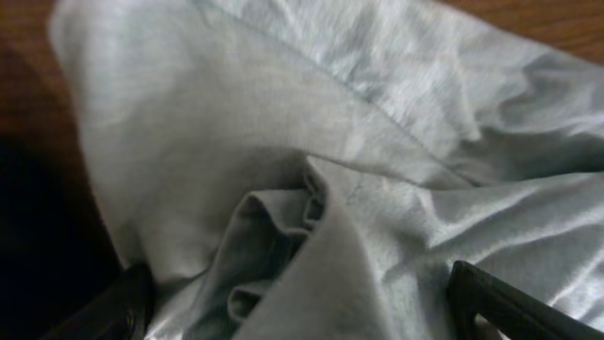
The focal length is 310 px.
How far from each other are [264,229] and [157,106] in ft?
0.17

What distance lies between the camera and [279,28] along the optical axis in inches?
4.12

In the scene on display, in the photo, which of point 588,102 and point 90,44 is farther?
point 588,102

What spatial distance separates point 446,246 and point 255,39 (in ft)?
0.32

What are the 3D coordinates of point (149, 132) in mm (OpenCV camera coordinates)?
(-50, -12, 100)

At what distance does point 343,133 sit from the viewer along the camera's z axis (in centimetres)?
11.0

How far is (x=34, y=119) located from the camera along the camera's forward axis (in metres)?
0.10

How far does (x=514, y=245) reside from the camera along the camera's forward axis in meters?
0.11

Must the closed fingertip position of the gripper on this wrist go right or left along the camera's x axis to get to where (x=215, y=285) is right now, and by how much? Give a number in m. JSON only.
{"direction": "left", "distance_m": 0.026}

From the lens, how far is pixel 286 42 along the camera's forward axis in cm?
10.6

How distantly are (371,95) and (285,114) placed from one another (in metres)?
0.03

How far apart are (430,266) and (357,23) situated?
8.8cm

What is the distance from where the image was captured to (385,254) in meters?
0.10

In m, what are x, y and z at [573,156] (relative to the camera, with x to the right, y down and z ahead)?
(0.111, -0.006, 0.124)

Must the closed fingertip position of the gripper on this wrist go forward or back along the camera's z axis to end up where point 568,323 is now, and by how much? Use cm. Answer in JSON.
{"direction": "back", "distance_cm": 3.6}

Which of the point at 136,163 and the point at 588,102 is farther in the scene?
the point at 588,102

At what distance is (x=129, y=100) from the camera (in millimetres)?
98

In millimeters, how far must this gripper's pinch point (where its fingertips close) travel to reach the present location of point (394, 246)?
34

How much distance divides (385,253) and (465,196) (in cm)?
3.8

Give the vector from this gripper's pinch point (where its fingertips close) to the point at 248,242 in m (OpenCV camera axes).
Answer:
(-0.016, -0.011, 0.001)

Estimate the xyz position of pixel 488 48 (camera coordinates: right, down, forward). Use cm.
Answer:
(7.3, -4.8, 11.9)

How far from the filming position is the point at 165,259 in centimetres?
9.6

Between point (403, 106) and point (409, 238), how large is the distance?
0.157 feet

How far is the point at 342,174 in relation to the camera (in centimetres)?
10.6
